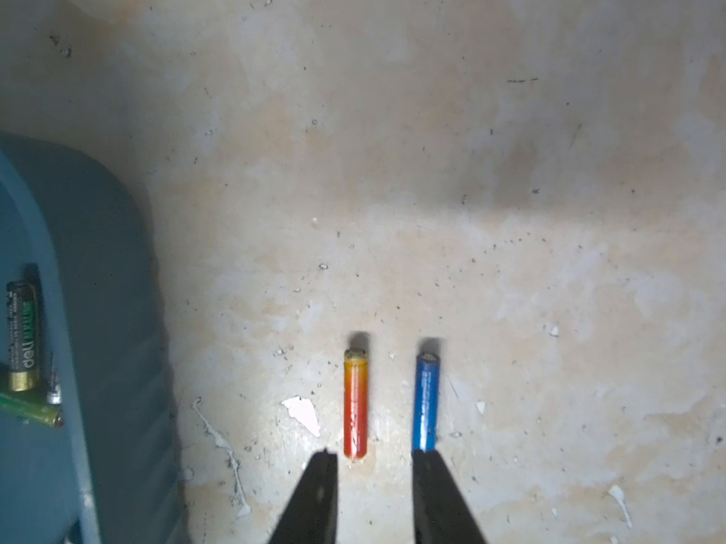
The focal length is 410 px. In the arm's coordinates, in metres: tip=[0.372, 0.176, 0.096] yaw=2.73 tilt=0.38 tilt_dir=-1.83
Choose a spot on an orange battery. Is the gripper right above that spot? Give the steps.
Orange battery: pixel (354, 357)
Spot straight below the gripper: (368, 355)
Offset right in the image ≈ -0.006 m
Offset up in the image ≈ 0.001 m
Image right, in the arm's axes = (cos(yaw), sin(yaw)) = (cos(2.73), sin(2.73)) = (-0.916, 0.400)
Image up, in the arm's axes = (-sin(yaw), cos(yaw)) = (-0.400, -0.916)
Move = offset right × image right + offset up × image up = -0.006 × (-0.916, 0.400) + 0.001 × (-0.400, -0.916) = (0.005, -0.003) m
New position = tip + move = (0.372, 0.176) + (0.005, -0.003) = (0.377, 0.173) m
Length of the move = √(0.005² + (-0.003)²) = 0.006 m
Lined up (within 0.02 m)? 0.006 < 0.02, so yes
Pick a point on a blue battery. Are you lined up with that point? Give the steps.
Blue battery: pixel (428, 362)
Spot straight below the gripper: (368, 355)
Offset right in the image ≈ 0.025 m
Offset up in the image ≈ -0.001 m
Image right, in the arm's axes = (cos(yaw), sin(yaw)) = (cos(2.73), sin(2.73)) = (-0.916, 0.400)
Image up, in the arm's axes = (-sin(yaw), cos(yaw)) = (-0.400, -0.916)
Move = offset right × image right + offset up × image up = 0.025 × (-0.916, 0.400) + (-0.001) × (-0.400, -0.916) = (-0.023, 0.011) m
New position = tip + move = (0.372, 0.176) + (-0.023, 0.011) = (0.349, 0.187) m
Length of the move = √((-0.023)² + 0.011²) = 0.025 m
Lined up (within 0.02 m)? 0.025 ≥ 0.02, so no
